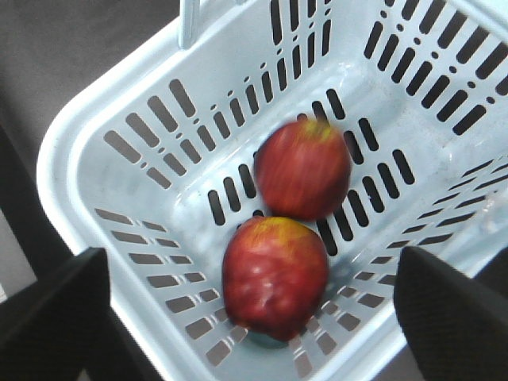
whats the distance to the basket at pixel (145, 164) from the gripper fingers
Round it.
18 cm
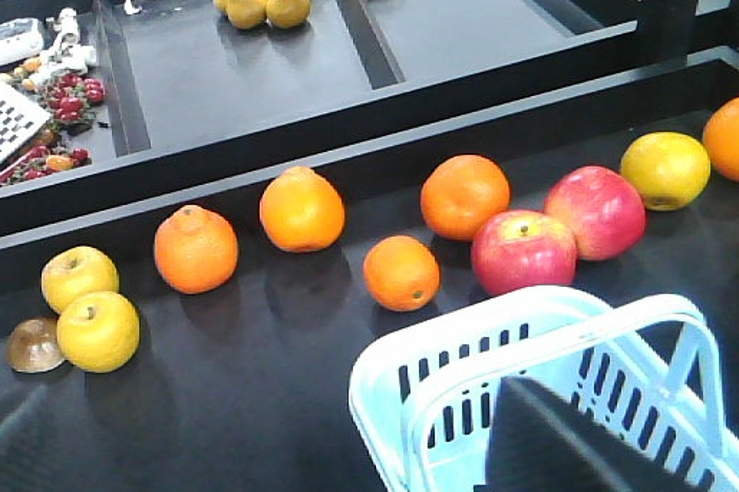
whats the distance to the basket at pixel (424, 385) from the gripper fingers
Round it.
26 cm
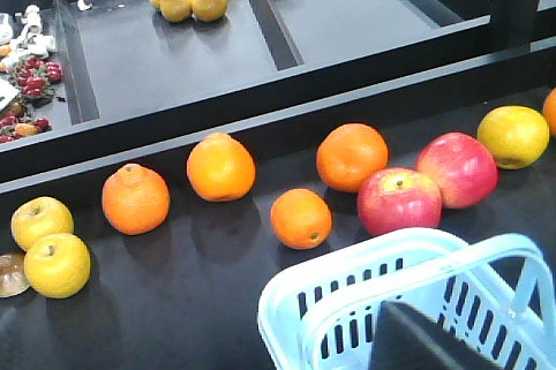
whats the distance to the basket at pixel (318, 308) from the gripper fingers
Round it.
26 cm
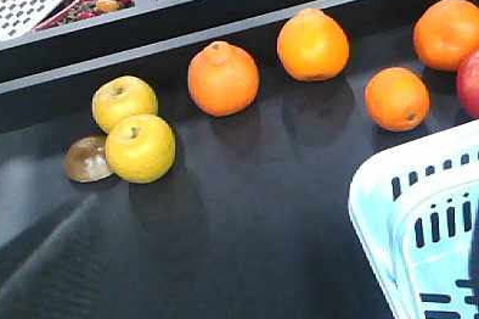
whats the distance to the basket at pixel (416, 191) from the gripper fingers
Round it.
26 cm
